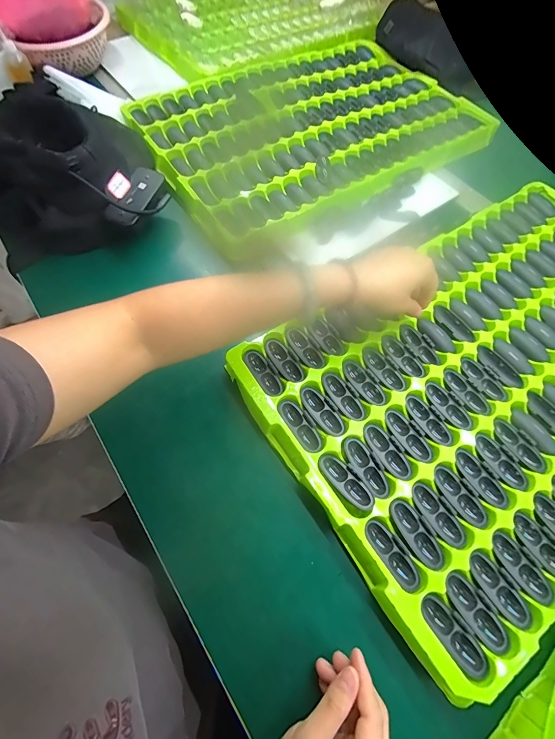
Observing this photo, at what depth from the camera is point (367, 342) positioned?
1.369 ft

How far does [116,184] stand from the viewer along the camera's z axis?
462 millimetres

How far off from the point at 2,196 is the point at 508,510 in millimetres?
737

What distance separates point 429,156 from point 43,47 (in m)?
0.716

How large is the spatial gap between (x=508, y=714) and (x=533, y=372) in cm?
33.8

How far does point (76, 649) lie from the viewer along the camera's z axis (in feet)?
0.604

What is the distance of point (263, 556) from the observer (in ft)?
1.133

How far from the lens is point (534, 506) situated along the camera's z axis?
1.127 ft

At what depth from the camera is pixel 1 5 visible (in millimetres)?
607

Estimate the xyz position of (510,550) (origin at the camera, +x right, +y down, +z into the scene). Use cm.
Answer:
(22.5, 17.4, 32.6)

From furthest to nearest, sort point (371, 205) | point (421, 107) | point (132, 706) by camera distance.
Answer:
point (421, 107) → point (371, 205) → point (132, 706)

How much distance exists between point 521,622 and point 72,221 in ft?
2.223

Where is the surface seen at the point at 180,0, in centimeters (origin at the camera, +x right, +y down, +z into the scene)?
(-21.7, -82.3, 75.4)

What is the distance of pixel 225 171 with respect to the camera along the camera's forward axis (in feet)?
1.761

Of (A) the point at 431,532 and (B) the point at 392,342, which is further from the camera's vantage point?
(B) the point at 392,342

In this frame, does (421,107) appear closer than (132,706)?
No

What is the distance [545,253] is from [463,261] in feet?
0.395

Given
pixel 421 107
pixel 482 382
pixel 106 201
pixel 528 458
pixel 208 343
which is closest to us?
pixel 208 343

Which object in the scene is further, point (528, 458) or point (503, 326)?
point (503, 326)

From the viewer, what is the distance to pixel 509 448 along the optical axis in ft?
1.214

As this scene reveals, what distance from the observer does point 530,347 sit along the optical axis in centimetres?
43.5

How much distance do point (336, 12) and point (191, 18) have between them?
33.7cm

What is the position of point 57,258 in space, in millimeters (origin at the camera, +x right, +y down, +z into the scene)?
(-319, -161, 491)
